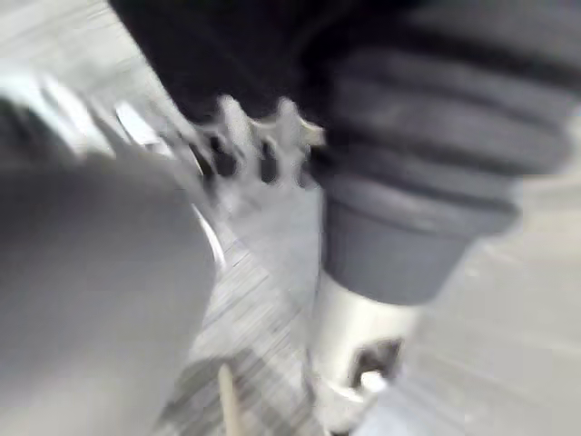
Let me know the depth of the spot at 525,80. (in centimeters) Format: JSON
Answer: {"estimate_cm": 8}
Checking: how far is the spot at 30,251 from my camera right now? (in centimeters) Format: JSON
Answer: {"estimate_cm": 10}
Depth to the spot at 467,85, please. (in centimeters) Format: JSON
Answer: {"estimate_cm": 8}
